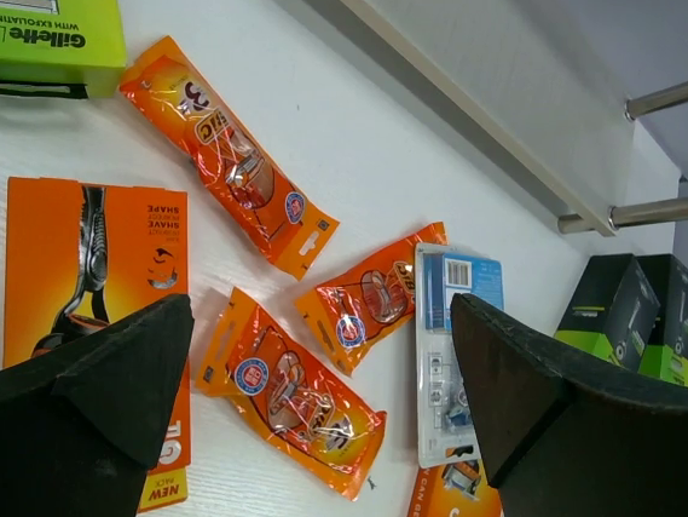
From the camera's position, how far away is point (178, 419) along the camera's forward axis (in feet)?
0.968

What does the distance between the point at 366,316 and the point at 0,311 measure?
0.825 ft

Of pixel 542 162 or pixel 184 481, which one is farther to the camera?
pixel 542 162

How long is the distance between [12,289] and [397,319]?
28.4 centimetres

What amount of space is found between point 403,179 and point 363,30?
14.3cm

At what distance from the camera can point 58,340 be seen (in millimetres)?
261

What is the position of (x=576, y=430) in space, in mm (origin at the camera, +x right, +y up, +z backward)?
(37, -27, -75)

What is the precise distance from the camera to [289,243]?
357 mm

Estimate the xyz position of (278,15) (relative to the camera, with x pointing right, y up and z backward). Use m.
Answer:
(-0.054, 0.201, -0.387)

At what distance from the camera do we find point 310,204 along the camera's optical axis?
0.382 metres

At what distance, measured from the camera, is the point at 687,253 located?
822mm

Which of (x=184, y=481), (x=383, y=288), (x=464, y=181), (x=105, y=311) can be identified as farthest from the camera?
(x=464, y=181)

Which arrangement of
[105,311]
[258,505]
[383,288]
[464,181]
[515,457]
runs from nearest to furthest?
[515,457]
[105,311]
[258,505]
[383,288]
[464,181]

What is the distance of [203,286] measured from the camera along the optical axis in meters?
0.335

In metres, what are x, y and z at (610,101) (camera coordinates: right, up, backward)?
(0.325, 0.192, -0.574)

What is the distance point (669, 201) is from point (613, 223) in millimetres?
61

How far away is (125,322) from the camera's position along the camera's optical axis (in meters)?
0.117

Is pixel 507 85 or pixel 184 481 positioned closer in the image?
pixel 184 481

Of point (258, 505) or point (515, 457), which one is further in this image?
point (258, 505)

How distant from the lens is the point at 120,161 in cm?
30.9

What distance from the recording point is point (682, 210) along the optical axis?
49.1 cm

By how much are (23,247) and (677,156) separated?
0.962 m

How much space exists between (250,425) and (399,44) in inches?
12.53
